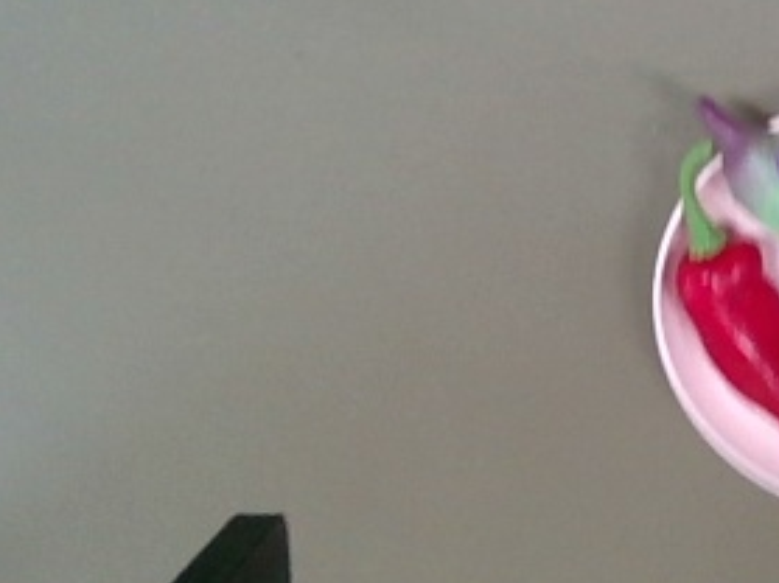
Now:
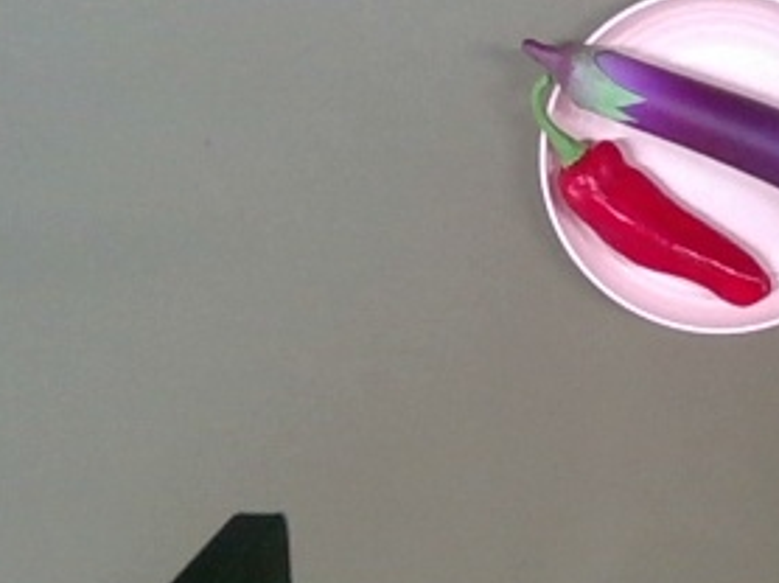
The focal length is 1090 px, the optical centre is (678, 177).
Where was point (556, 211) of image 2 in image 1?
[662, 290]
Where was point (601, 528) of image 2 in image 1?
out of view
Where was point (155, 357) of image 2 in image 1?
[172, 255]
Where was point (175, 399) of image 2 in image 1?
[179, 306]
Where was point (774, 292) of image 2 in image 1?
out of view
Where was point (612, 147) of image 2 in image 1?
[754, 249]
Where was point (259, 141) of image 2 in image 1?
[357, 75]
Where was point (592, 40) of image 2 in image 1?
out of view
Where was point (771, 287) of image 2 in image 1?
out of view
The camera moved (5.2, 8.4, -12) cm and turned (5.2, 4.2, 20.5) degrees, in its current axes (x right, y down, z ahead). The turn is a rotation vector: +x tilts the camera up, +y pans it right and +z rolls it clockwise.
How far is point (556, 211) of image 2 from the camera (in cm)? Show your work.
Match in image 1: (662, 290)
Lens distortion: small
Corrected for the turn = (662, 290) rotated by (-5.2, -4.2, -20.5) degrees = (642, 402)
Shift in y = 402 − 211 = 191 px
Pixels from centre = 402 − 177 = 225 px
Depth = (focal length × move down − pixels from centre × move ahead) / shift = (1090 × 8.4 − 225 × (-12)) / 191 = (9156 − (-2700)) / 191 = 11856 / 191 = 62.1 cm
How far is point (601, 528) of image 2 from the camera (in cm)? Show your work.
Match in image 1: out of view, so can't triangulate
Depth by eye ≈ 69.6 cm
